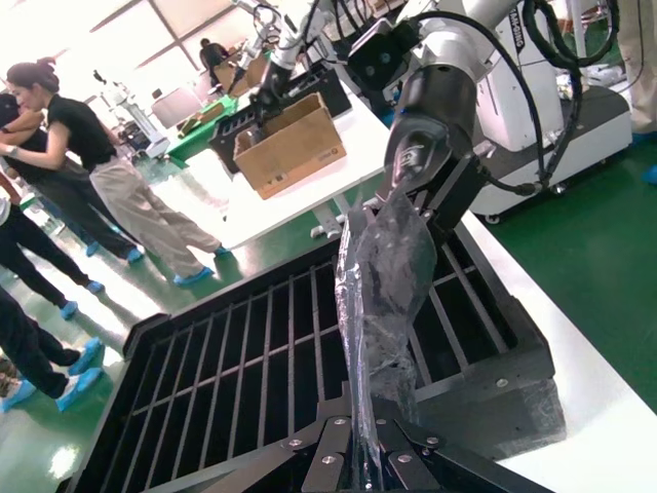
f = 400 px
The camera is separated from point 219,412 by 0.51 metres.
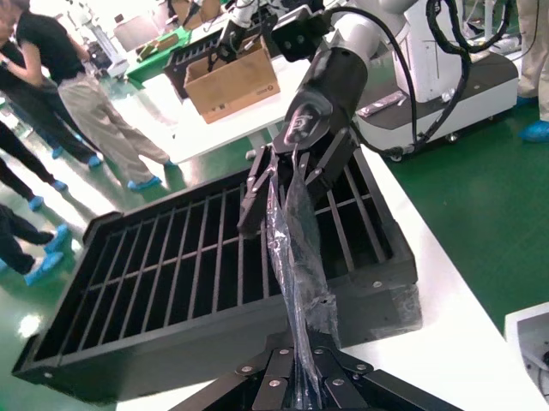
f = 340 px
The camera is separated from point 258,85 by 1.20 metres.
